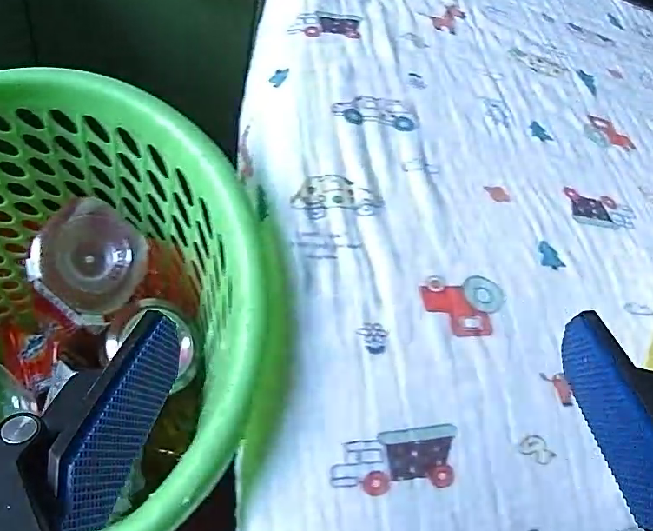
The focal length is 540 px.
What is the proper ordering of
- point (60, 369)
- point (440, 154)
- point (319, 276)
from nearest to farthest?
point (319, 276)
point (440, 154)
point (60, 369)

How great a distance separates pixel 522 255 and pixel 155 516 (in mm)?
227

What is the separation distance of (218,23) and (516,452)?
1.835 ft

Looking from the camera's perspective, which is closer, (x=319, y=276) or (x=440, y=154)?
(x=319, y=276)

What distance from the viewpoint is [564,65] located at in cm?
39.2

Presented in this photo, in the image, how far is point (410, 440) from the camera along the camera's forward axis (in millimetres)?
227

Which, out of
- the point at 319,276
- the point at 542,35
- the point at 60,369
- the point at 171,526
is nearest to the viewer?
the point at 171,526

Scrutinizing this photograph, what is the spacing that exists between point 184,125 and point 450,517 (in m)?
0.23

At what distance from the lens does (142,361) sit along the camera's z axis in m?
0.10

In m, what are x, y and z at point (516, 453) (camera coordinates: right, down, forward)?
(0.086, 0.091, 0.230)

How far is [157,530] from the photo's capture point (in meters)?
0.18

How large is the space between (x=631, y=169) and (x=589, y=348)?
1.013 feet

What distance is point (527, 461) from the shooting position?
0.750 feet

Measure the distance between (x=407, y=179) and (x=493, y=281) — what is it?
7.5 centimetres

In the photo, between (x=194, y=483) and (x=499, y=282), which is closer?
(x=194, y=483)

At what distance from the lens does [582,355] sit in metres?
0.10

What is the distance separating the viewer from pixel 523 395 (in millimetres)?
245

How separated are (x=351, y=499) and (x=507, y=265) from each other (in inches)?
5.90

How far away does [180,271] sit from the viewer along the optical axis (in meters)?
0.33

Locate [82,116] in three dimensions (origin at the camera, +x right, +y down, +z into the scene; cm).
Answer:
(-14.4, -8.1, 28.1)

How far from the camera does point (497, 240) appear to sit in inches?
11.35

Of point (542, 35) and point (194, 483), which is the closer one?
point (194, 483)

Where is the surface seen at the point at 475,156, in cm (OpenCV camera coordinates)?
(9.2, -6.6, 31.6)
